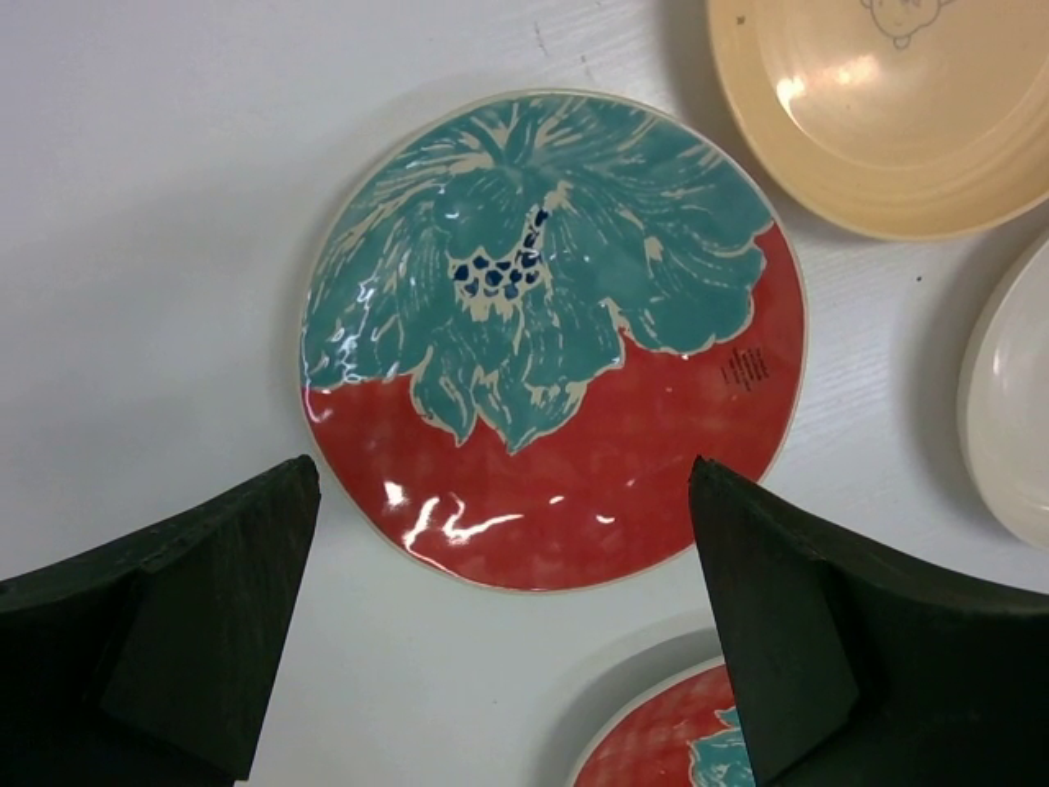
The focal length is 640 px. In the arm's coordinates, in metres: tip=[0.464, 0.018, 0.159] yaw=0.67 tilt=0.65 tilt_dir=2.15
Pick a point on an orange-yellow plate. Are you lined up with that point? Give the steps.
Orange-yellow plate: at (897, 113)
Where the gripper would land if it went straight down: (492, 368)
Gap right in the image ~ 0.175 m
Gap up in the image ~ 0.106 m
Image right, in the arm's axes = (cos(yaw), sin(yaw)) = (cos(0.67), sin(0.67)) = (0.784, 0.621)
Image up, in the arm's axes = (-sin(yaw), cos(yaw)) = (-0.621, 0.784)
Move = gap right * image right + gap up * image up = 0.175 * (0.784, 0.621) + 0.106 * (-0.621, 0.784) = (0.071, 0.192) m
New position = tip + move = (0.464, 0.018) + (0.071, 0.192) = (0.535, 0.210) m
Length of the move = sqrt(0.071**2 + 0.192**2) = 0.205 m
Lined up (within 0.02 m)? 0.205 >= 0.02, so no
